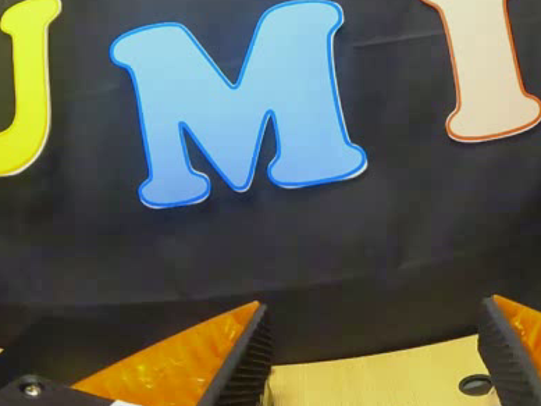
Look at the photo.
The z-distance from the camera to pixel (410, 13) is 54.0 cm.
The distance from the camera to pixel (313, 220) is 63.3 cm.
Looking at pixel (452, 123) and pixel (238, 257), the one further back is pixel (238, 257).
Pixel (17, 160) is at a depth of 65.2 cm.
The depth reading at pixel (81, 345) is 73.5 cm.
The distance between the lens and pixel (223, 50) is 57.8 cm.
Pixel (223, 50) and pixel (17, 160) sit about 40.5 cm from each other.
